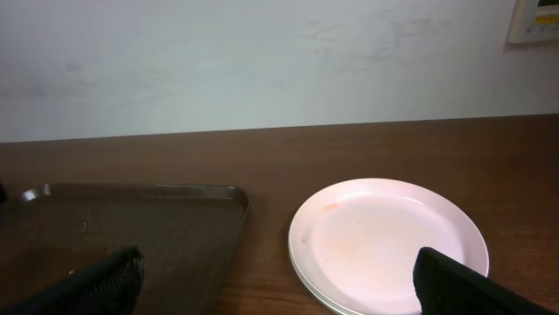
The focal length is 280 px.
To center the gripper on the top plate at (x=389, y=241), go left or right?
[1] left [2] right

2

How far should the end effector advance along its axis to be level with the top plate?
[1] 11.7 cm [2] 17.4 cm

2

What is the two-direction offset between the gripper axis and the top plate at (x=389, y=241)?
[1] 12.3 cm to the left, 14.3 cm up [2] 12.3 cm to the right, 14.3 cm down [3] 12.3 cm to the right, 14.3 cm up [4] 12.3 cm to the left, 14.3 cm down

2

